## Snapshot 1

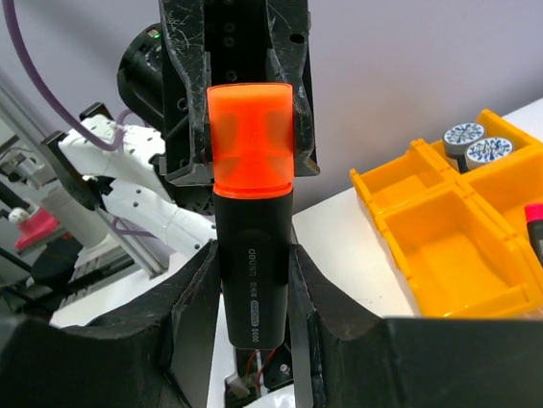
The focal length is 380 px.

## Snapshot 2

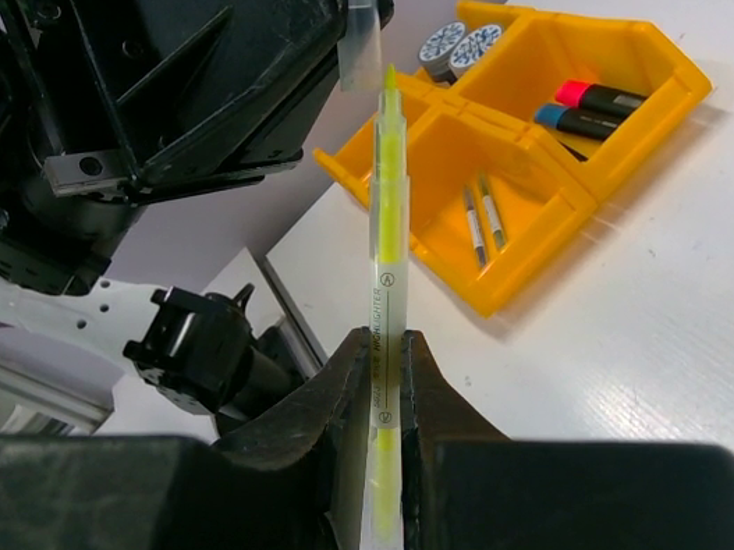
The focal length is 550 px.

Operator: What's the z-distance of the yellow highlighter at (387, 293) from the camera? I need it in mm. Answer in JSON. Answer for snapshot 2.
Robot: {"answer_mm": 135}
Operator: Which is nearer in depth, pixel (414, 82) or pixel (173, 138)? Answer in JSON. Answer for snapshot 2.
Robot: {"answer": "pixel (173, 138)"}
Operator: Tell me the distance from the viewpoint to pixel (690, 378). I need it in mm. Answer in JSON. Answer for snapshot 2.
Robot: {"answer_mm": 303}
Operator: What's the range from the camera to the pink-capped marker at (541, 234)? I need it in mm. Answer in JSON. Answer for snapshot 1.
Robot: {"answer_mm": 470}
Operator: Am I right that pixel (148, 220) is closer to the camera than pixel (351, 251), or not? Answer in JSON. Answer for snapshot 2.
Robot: {"answer": false}
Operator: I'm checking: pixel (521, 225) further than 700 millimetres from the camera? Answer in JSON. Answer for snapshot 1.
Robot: {"answer": false}
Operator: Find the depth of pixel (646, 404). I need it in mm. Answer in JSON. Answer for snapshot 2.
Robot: {"answer_mm": 311}
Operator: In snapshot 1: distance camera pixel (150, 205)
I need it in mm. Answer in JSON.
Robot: {"answer_mm": 488}
